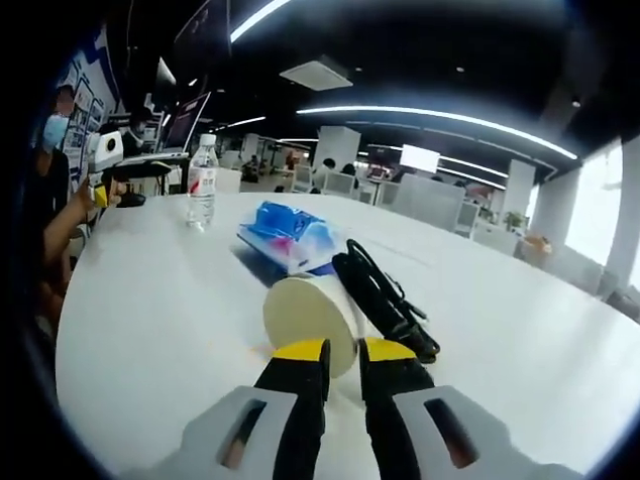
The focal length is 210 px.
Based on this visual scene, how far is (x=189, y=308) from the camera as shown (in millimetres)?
174

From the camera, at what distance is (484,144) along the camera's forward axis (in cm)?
368.3

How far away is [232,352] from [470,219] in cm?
275.1

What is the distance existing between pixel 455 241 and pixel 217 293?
0.78 meters

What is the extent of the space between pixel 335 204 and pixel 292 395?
900 mm

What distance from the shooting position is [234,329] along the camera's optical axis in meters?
0.17

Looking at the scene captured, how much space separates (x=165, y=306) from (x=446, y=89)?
3932 mm

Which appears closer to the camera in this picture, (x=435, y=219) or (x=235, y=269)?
(x=235, y=269)

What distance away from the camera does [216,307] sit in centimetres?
18.7

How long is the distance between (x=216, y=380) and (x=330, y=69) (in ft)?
11.85

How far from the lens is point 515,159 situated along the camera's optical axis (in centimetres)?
342.0

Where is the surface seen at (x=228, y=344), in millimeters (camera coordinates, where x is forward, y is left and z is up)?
(148, 76, -84)

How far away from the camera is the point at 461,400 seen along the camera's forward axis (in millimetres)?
44

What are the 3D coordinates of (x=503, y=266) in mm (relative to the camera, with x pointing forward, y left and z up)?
(493, -579, -85)

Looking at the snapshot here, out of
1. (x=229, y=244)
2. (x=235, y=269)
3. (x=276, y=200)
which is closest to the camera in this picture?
(x=235, y=269)

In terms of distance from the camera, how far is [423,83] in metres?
2.45

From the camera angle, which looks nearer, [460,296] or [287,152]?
[460,296]

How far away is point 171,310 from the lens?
163 mm

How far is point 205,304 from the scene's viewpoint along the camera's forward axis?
187mm

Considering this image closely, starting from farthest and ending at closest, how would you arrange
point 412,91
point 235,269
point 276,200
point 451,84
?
point 412,91, point 451,84, point 276,200, point 235,269

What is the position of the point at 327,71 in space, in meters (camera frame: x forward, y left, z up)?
(2.551, -0.038, 2.619)

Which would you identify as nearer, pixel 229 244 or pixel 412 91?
pixel 229 244

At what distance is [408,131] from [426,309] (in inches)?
215.61
